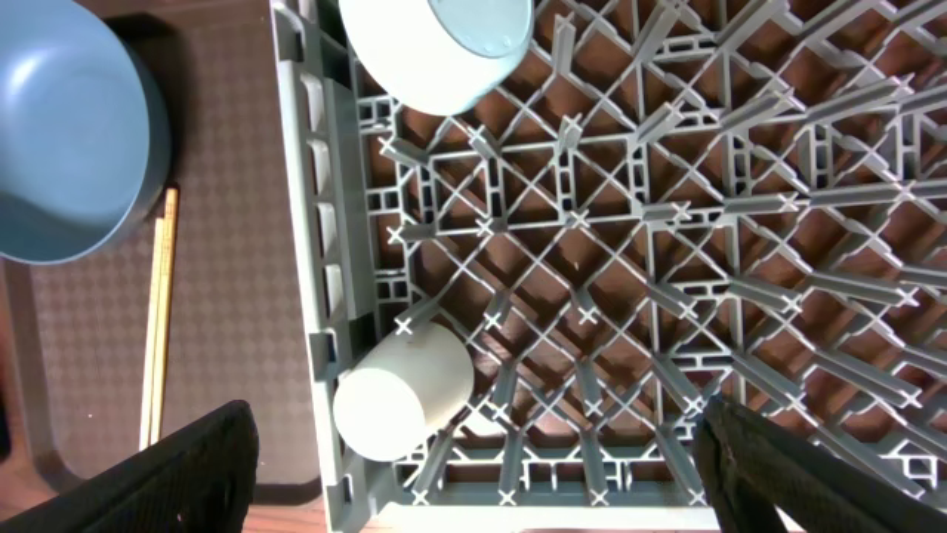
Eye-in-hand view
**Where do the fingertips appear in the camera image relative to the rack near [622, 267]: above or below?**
below

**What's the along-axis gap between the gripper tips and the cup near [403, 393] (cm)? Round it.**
15 cm

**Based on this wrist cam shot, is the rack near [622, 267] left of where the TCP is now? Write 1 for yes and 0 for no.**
0

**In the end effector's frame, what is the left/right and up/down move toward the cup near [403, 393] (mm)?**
39 mm left, 112 mm down

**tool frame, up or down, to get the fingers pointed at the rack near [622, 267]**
down

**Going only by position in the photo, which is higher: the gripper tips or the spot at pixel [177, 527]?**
the gripper tips

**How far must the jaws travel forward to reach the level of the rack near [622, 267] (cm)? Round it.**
24 cm

